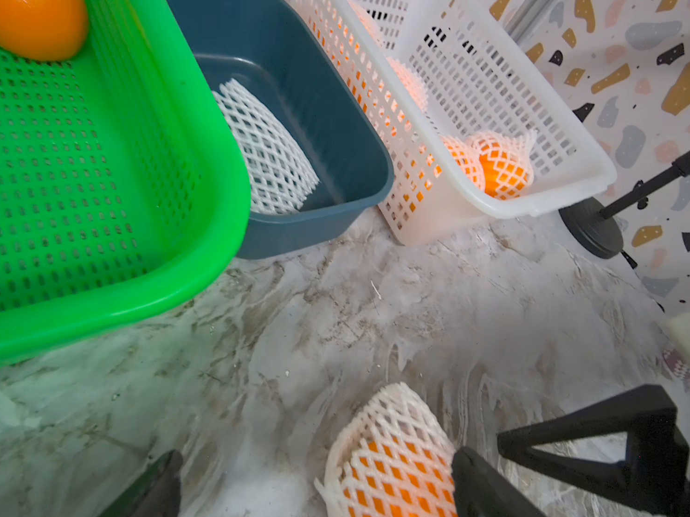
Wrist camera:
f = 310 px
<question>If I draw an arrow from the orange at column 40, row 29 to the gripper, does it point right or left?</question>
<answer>right</answer>
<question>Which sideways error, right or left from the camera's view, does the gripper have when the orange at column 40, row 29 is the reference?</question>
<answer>right</answer>
